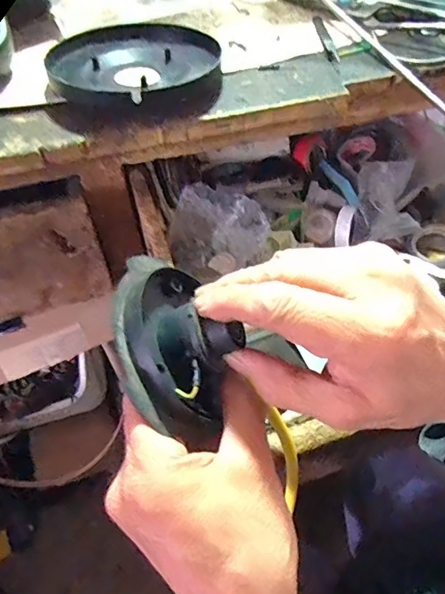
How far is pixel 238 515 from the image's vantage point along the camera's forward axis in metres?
0.208

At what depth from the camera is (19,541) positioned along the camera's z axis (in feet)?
3.035

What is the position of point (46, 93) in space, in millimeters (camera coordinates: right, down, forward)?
(-140, -162, 375)

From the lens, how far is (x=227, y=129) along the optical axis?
0.379 m

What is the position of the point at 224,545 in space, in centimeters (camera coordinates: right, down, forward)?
(0.1, 10.6, 20.1)

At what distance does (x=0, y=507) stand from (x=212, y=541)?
905 millimetres

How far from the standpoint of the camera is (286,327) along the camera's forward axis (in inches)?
7.97

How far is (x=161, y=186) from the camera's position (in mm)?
487

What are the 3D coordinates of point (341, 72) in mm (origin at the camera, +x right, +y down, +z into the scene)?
(102, -193, 407)

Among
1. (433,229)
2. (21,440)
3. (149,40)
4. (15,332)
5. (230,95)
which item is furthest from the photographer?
(21,440)

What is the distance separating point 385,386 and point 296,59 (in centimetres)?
32.4

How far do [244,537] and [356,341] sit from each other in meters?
0.098

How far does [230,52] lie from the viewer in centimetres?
42.8

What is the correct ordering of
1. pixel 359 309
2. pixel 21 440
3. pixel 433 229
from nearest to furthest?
pixel 359 309 → pixel 433 229 → pixel 21 440

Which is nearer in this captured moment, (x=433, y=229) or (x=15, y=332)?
(x=433, y=229)

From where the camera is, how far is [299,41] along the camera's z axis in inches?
17.07

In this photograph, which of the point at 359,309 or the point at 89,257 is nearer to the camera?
the point at 359,309

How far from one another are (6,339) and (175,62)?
0.498m

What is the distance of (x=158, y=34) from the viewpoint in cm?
42.8

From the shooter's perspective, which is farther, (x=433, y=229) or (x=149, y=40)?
(x=433, y=229)

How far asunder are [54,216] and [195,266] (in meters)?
0.135

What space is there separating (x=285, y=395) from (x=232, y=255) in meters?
0.248
